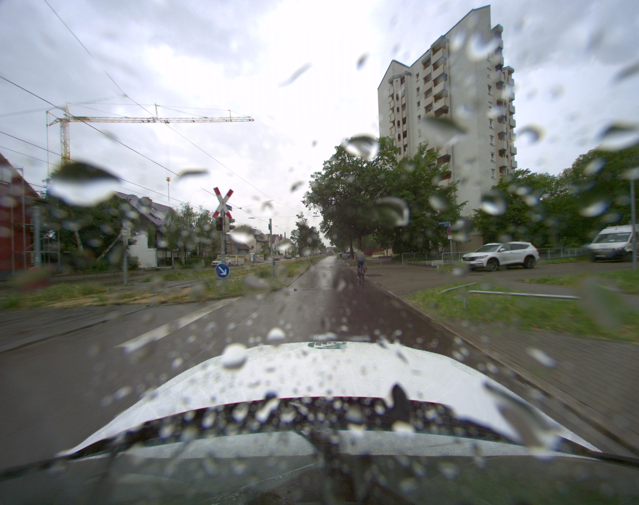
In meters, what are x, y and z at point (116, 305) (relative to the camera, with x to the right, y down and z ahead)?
(-7.23, 1.88, 8.34)

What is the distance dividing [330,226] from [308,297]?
2878cm

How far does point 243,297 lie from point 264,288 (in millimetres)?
935

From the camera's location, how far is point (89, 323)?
5886mm

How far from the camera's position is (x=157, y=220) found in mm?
36319

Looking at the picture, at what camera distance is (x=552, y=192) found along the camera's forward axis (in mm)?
33317

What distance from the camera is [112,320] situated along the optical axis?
19.8 feet

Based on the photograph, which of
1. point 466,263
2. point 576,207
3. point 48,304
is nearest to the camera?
point 48,304

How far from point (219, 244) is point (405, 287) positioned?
4365cm

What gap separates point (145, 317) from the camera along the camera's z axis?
603 cm

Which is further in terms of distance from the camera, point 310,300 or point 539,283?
point 539,283

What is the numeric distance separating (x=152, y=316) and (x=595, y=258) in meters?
26.4

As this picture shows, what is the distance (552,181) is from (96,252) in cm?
5765

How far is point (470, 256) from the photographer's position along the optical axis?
49.1ft

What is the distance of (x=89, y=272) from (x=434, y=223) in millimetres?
32291

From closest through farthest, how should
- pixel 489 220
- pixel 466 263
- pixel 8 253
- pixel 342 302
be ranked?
1. pixel 342 302
2. pixel 466 263
3. pixel 8 253
4. pixel 489 220

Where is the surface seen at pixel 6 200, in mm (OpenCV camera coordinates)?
(-22888, -3584, 17221)

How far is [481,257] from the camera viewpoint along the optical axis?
14.4 metres

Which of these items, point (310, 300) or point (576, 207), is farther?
point (576, 207)

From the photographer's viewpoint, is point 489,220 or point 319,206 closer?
point 319,206

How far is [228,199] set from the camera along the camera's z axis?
973 cm

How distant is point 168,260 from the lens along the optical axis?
3787 centimetres

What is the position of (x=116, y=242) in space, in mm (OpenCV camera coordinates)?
(-20591, -833, 23717)
